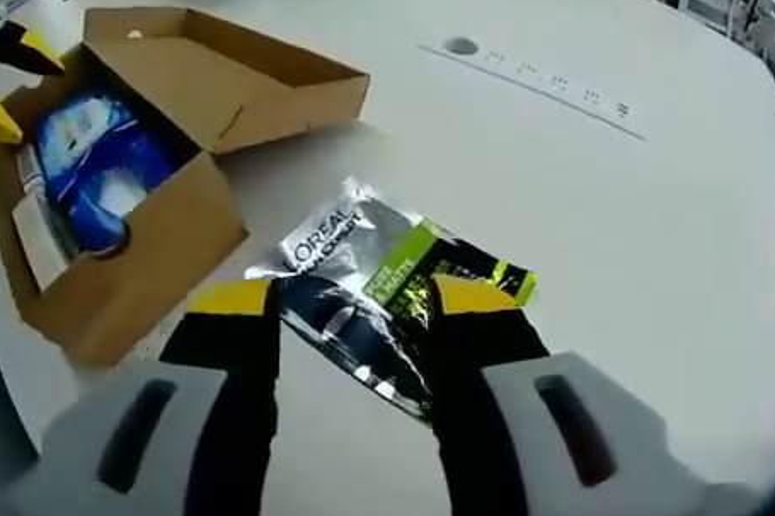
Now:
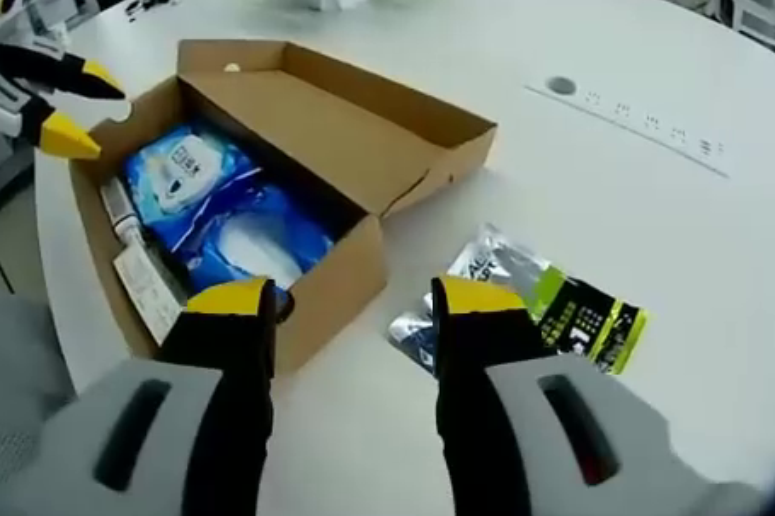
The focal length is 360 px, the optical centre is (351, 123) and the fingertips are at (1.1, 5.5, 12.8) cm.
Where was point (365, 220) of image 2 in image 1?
[197, 157]
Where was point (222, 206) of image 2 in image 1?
[103, 157]
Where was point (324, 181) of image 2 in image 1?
[175, 125]
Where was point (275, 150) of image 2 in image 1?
[145, 102]
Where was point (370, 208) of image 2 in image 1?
[203, 145]
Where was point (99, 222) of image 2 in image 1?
[9, 182]
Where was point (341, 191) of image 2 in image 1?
[186, 132]
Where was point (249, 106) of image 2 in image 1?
[136, 66]
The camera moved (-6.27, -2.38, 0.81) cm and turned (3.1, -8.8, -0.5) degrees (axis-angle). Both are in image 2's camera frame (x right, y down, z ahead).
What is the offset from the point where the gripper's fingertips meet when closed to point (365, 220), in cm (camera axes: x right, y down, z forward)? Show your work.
Same point in image 1: (197, 157)
Lens distortion: too large to triangulate
Depth by eye ≈ 18.6 cm
Right of the camera ≈ 0.7 cm
Down from the camera ≈ 5.2 cm
Offset = (right, down, depth) − fingertips = (0.7, 5.2, 18.6) − (1.1, 5.5, 12.8) = (-0.4, -0.3, 5.8) cm
Would closing now pinch that exact spot? no
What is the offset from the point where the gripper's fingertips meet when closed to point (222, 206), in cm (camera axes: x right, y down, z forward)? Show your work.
Same point in image 1: (103, 157)
Lens distortion: too large to triangulate
Depth by eye ≈ 25.7 cm
Right of the camera ≈ -9.8 cm
Down from the camera ≈ 6.4 cm
Offset = (right, down, depth) − fingertips = (-9.8, 6.4, 25.7) − (1.1, 5.5, 12.8) = (-10.9, 0.9, 12.9) cm
Would closing now pinch that exact spot? no
